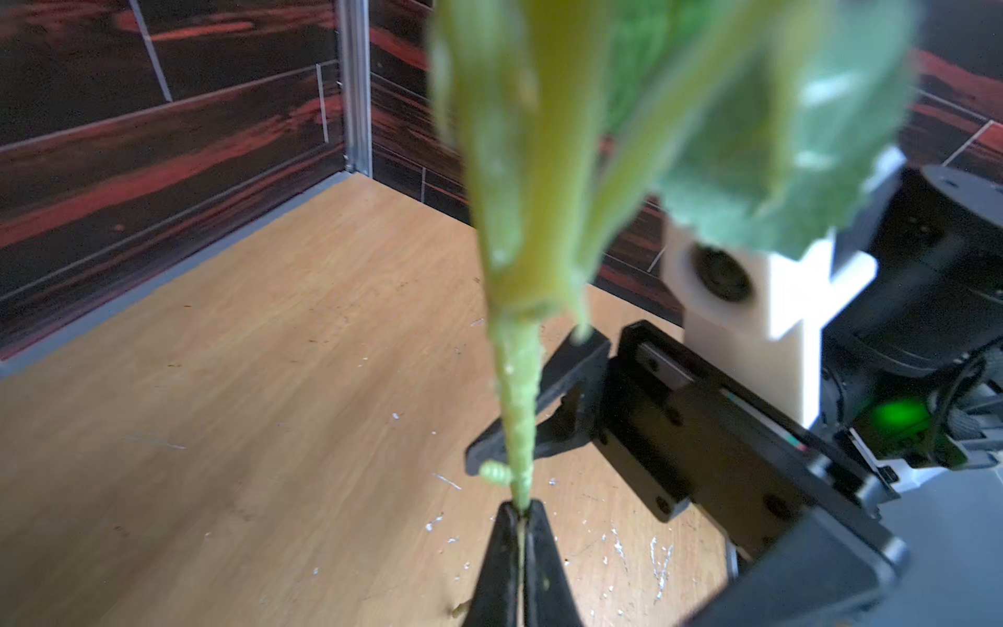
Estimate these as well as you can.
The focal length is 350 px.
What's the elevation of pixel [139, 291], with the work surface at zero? 0.000 metres
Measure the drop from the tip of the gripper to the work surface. 0.270 metres
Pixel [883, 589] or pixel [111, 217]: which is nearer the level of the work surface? pixel [111, 217]
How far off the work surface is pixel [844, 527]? 0.289 metres
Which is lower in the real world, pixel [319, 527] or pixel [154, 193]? pixel [319, 527]
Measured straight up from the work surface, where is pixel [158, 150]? 0.114 metres
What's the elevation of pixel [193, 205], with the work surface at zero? 0.044 metres
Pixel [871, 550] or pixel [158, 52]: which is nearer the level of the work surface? pixel [158, 52]
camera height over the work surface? 0.370 metres
